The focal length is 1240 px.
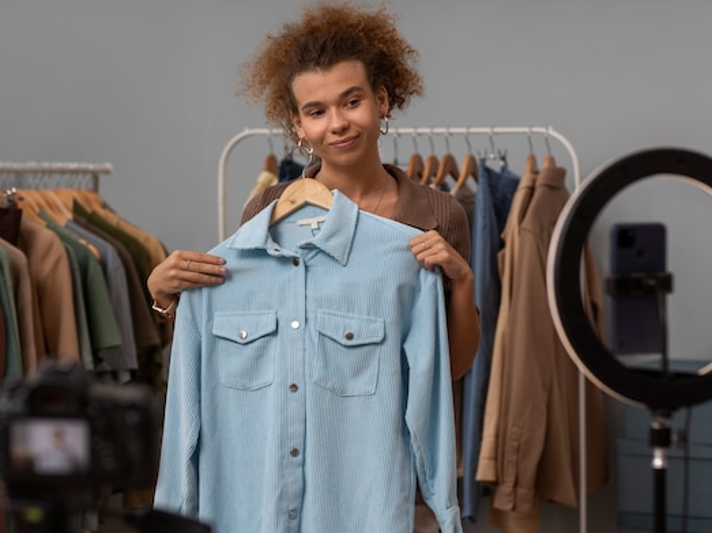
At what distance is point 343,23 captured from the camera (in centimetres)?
213

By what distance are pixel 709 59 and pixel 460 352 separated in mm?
2389

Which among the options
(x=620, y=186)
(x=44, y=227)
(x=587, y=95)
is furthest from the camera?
(x=587, y=95)

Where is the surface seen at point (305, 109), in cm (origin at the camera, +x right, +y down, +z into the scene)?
(-8, -26, 203)

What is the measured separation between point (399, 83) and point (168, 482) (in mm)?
795

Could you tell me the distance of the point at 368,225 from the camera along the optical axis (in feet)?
6.72

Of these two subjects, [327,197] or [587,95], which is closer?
[327,197]

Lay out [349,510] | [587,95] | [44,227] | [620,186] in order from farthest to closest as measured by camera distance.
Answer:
[587,95] → [44,227] → [349,510] → [620,186]

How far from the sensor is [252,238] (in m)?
2.03

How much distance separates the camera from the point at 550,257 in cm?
138

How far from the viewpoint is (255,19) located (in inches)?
178

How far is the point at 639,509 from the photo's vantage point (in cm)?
382

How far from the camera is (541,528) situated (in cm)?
433

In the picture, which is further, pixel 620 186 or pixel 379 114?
pixel 379 114

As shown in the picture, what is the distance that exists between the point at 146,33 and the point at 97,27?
7.4 inches

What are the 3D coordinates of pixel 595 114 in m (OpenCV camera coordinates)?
(0.82, -0.52, 4.23)

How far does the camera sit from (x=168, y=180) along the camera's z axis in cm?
458

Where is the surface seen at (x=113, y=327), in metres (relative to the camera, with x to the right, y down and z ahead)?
(-0.70, 0.17, 3.56)

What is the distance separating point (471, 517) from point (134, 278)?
1246 millimetres

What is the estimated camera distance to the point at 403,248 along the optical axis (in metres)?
2.04

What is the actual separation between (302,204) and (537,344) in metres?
1.70

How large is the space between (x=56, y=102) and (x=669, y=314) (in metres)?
3.56

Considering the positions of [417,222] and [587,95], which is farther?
[587,95]
